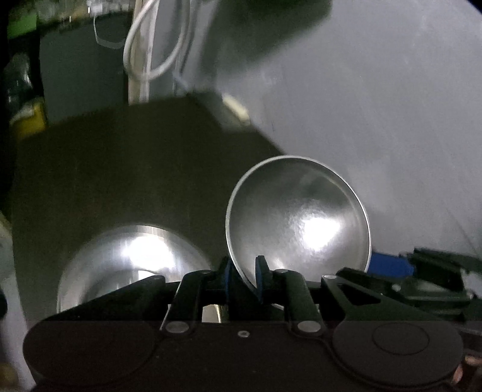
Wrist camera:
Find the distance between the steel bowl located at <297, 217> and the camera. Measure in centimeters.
19.3 cm
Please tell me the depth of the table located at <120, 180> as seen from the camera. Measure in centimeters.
29.8 cm
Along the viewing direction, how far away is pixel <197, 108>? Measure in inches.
17.7 in
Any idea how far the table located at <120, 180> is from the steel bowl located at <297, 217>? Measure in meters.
0.259 m
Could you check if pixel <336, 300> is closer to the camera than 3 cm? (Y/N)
N
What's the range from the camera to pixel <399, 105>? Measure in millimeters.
224 mm
